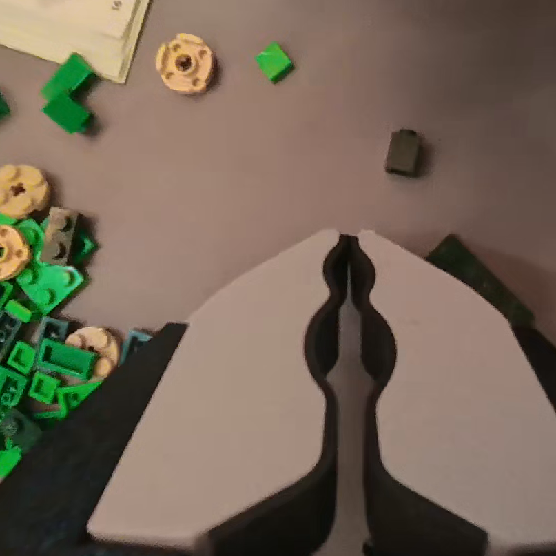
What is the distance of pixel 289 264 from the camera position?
4.44 inches

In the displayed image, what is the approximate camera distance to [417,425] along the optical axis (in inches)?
2.98

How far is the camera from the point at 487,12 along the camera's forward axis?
14.5 centimetres

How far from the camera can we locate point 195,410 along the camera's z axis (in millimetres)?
82

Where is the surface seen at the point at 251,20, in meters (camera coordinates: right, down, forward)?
(-0.007, -0.074, 0.161)

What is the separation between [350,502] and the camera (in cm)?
15.6

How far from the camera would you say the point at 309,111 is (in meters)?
0.157

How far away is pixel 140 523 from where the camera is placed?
6.8 centimetres

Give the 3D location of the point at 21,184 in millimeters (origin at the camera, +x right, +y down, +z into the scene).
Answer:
(-74, -28, 174)

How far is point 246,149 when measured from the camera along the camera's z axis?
162mm

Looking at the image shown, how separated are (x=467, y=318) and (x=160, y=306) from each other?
0.100 meters

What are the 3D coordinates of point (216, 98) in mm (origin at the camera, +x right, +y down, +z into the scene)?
(-17, -52, 164)

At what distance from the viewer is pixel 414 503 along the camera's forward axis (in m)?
0.067
